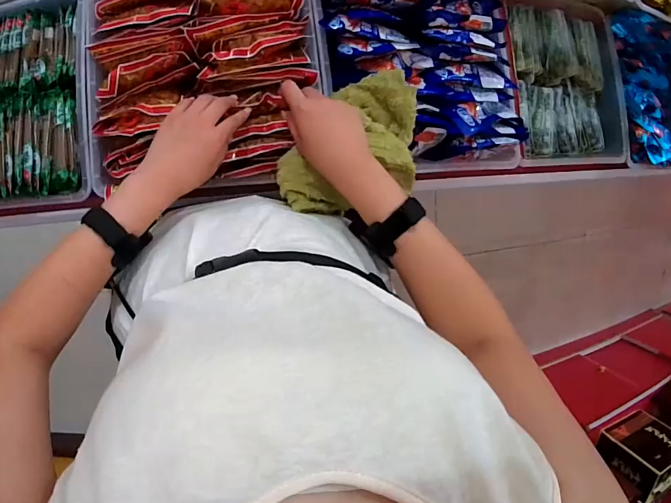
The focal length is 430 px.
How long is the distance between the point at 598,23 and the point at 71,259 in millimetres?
921

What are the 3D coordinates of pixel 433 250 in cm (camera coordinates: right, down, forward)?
(9.4, 0.0, 40.4)

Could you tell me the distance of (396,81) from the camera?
0.465 metres

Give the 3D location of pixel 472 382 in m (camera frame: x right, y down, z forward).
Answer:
(0.080, 0.074, 0.228)

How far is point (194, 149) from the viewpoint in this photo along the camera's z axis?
40.1cm

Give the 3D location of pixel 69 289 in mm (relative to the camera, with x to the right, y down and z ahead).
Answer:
(-219, 36, 308)

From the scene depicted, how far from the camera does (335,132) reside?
415mm

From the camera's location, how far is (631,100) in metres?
0.649

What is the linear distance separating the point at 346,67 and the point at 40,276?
16.84 inches

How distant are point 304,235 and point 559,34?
24.32 inches

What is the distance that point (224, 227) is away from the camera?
389 mm

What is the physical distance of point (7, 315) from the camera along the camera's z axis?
27.9cm

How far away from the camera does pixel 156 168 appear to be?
382 millimetres

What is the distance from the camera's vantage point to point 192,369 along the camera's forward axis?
211 millimetres

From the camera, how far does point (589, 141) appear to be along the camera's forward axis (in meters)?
0.695
